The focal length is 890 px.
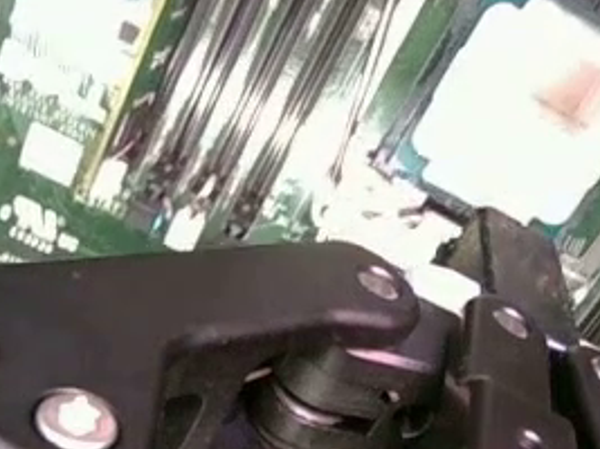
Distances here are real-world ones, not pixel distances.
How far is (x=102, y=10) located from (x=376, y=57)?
0.208ft

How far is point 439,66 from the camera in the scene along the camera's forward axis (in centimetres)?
20.6

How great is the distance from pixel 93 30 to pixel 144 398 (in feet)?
0.509

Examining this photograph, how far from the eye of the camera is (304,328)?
10.3 centimetres

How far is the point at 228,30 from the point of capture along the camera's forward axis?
21.0 centimetres

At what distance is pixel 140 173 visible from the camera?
220mm

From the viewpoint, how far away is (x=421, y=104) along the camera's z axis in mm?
209

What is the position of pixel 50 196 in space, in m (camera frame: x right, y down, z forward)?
(-0.062, -0.006, 0.240)

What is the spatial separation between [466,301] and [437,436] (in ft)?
0.096

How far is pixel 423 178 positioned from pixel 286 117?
1.39 inches

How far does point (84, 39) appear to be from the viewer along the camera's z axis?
0.724 feet

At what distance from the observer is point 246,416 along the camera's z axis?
11.6 cm

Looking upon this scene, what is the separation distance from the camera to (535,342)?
123 millimetres

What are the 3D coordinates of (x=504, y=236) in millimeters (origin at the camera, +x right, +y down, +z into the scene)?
(36, 2, 156)

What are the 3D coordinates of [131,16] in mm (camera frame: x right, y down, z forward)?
(-37, -47, 217)

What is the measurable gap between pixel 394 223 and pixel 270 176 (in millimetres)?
32

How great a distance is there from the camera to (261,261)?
11.0 centimetres
